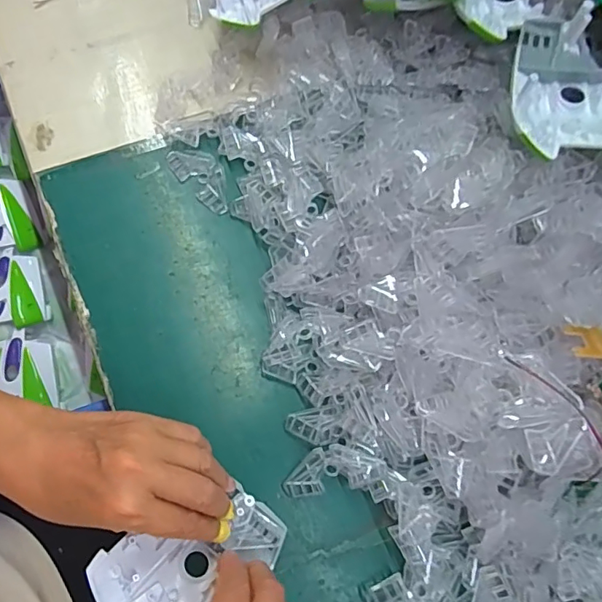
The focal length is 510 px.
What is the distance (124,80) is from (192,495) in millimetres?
350

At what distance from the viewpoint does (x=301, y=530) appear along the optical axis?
33.4 cm

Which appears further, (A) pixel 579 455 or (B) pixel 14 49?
(B) pixel 14 49

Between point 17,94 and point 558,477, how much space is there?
0.492 metres

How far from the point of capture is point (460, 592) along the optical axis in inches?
13.00

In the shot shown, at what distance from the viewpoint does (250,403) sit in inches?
14.17

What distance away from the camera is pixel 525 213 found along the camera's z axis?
14.26 inches

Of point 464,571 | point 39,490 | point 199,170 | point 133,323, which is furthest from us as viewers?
point 199,170

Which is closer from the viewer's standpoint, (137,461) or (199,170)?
(137,461)

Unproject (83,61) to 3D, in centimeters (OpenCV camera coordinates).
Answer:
(-18.8, -20.3, 44.0)

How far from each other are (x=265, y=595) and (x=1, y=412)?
7.00 inches

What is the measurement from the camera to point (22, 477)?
9.75 inches

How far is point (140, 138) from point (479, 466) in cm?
34.8

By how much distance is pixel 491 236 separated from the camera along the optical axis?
353mm

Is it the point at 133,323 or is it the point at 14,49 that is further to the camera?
the point at 14,49

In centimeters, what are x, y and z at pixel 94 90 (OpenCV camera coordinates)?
(-17.5, -17.5, 42.9)

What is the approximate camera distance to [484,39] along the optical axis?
43.9cm

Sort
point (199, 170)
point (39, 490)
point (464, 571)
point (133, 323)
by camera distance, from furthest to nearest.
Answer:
point (199, 170) > point (133, 323) > point (464, 571) > point (39, 490)

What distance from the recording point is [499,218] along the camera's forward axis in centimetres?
36.1

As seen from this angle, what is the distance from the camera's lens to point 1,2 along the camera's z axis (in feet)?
1.474

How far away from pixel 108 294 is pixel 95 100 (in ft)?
0.557

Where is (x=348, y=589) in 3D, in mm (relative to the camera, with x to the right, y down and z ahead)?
(30, 190, 326)

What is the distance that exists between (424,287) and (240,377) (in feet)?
0.450
